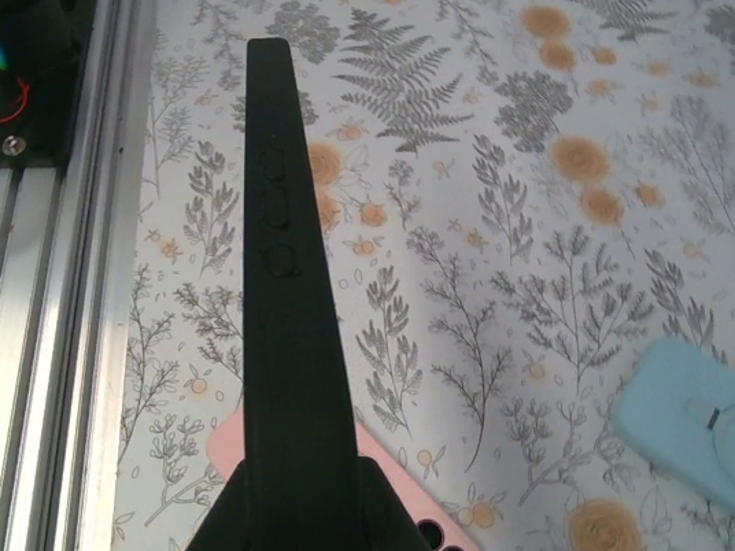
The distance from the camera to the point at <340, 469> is 6.0 centimetres.
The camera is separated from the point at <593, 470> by 34.5 centimetres.
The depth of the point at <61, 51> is 40.8 centimetres.
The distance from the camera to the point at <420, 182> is 42.6 centimetres.
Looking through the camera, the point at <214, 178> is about 40.7 centimetres away.
